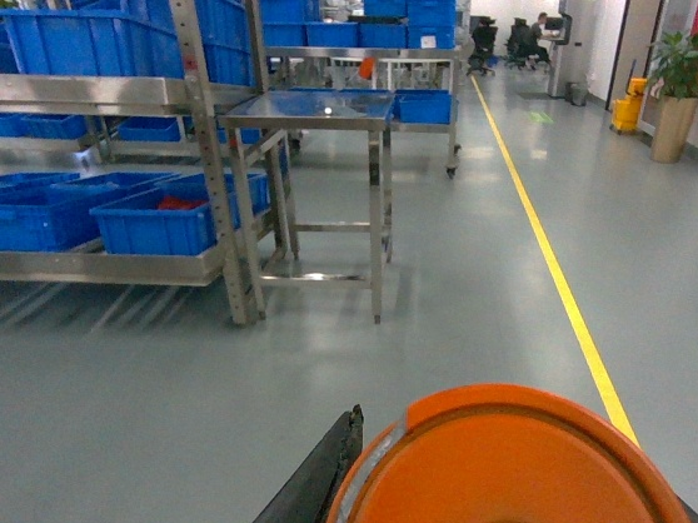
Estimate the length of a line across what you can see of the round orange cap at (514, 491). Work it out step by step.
Actual size: about 4.4 cm
Edge pixels: (338, 491), (672, 491)
Apparent size = 672 - 338 = 334 px
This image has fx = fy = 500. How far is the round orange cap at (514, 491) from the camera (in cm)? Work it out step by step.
Depth = focal length * actual size / apparent size = 500 * 4.4 / 334 = 6.6 cm
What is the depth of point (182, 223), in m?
1.662
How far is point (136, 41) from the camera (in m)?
1.409
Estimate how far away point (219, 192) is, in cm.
169.5
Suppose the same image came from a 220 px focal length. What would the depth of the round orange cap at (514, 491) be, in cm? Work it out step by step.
Depth = focal length * actual size / apparent size = 220 * 4.4 / 334 = 2.9 cm
